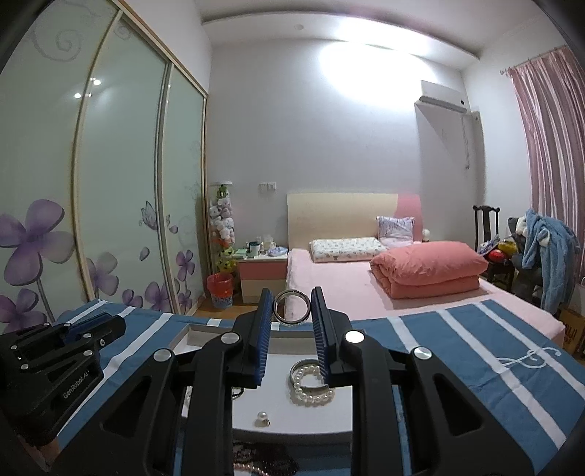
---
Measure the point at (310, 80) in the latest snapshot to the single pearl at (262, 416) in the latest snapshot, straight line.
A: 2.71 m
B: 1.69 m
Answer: A
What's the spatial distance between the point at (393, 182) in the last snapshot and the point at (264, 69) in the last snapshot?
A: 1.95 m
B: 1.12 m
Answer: A
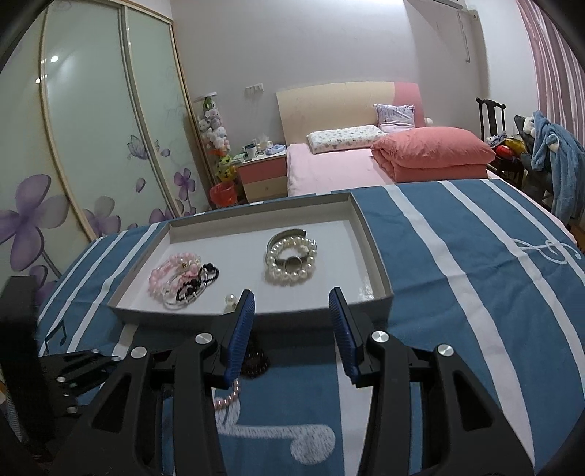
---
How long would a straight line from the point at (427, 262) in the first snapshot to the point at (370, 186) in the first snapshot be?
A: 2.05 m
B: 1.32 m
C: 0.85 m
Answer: B
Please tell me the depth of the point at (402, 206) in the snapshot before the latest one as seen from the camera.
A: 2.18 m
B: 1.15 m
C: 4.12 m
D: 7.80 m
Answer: A
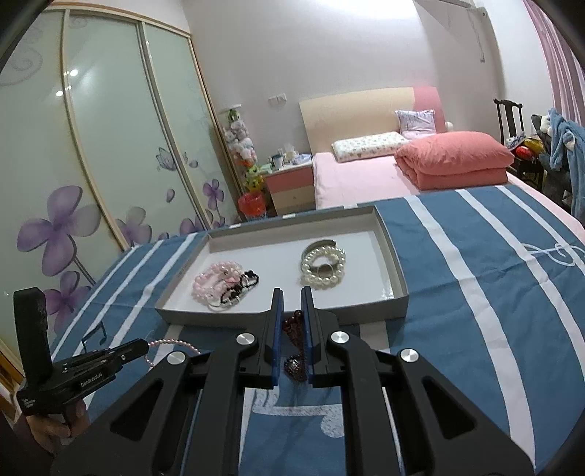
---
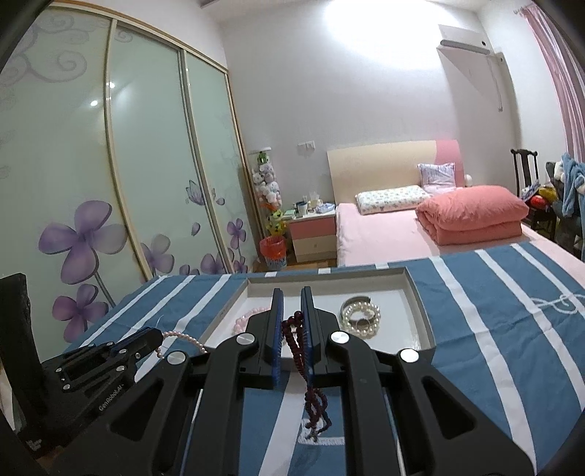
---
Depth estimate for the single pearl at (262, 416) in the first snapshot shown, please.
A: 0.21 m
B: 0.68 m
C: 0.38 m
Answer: A
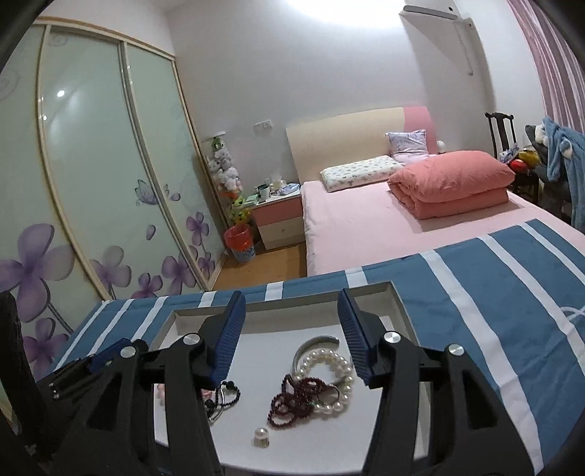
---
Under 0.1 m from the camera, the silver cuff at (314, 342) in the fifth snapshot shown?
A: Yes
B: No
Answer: B
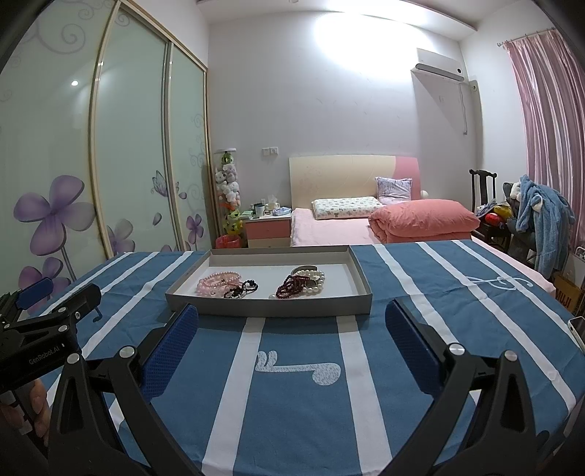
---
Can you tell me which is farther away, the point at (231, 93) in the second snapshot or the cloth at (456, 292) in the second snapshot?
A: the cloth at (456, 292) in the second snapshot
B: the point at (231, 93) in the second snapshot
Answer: B
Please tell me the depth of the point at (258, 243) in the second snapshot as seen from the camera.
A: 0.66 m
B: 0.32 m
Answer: B
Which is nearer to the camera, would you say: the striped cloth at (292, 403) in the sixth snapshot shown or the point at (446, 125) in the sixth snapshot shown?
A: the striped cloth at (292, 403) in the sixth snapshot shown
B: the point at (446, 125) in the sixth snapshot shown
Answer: A
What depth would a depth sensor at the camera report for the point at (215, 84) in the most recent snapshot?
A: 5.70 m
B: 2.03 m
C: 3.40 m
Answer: B
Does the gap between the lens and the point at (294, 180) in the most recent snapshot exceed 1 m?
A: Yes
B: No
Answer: A
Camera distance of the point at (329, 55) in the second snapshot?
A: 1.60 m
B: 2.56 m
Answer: A
